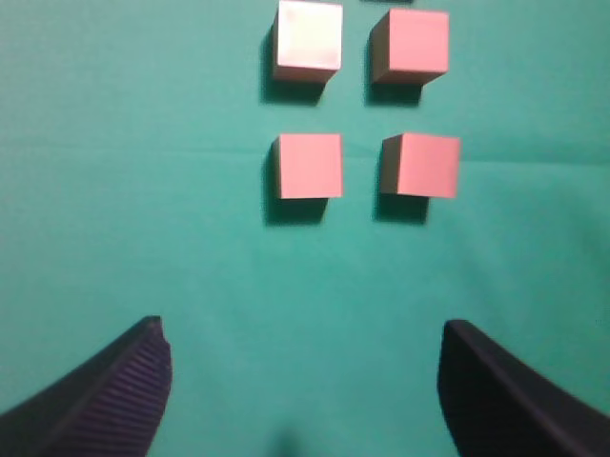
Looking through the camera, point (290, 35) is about 22.5 centimetres away.
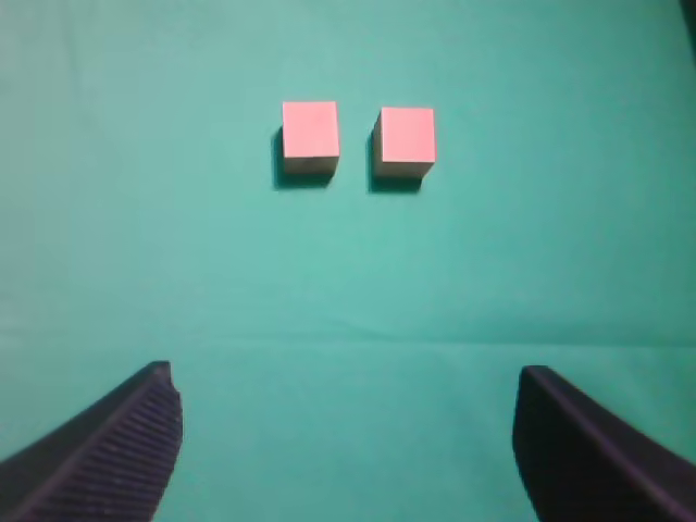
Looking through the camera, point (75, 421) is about 9.0 centimetres away.
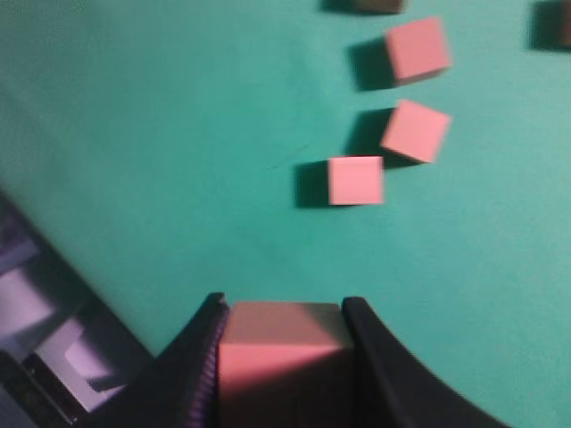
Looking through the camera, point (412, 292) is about 30.0 centimetres away.
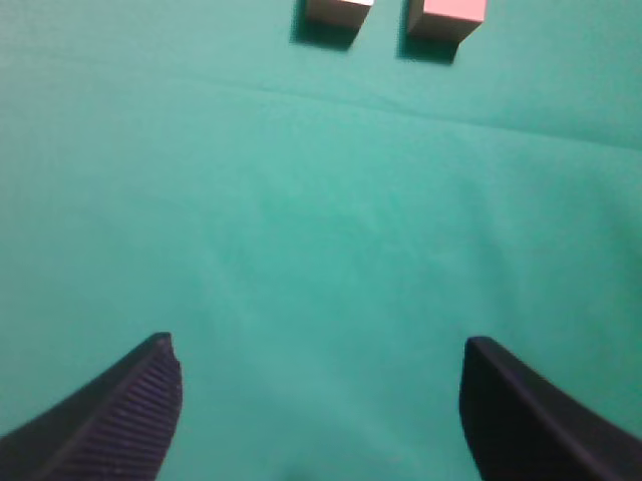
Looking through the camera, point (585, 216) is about 27.3 centimetres away.
